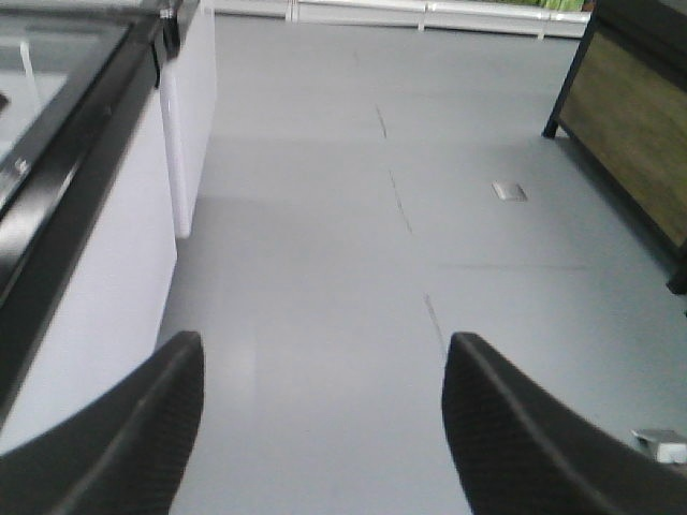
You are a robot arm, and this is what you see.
**Range to the surface at column 215, row 196? Use cm. No need to be exact. Don't use digits.**
one hundred eighty-nine centimetres

**Camera distance of the surface at column 271, row 221? Use cm. No need to be exact. Don't use digits.**
one hundred eighty centimetres

**Could you estimate how much farther the surface at column 622, row 114 is from the camera than the surface at column 127, row 94? Use cm. No need to be exact. Don't use digits.**
one hundred thirty-five centimetres

**I'm wondering how far the surface at column 101, row 354 is from the surface at column 366, row 90. Use cm. No need to be exact. Don't use digits.**
two hundred thirty-eight centimetres

**Where along the depth axis is the surface at column 101, row 354, counting from the camera? Use cm. No need to be exact. Don't use digits.**
sixty-one centimetres

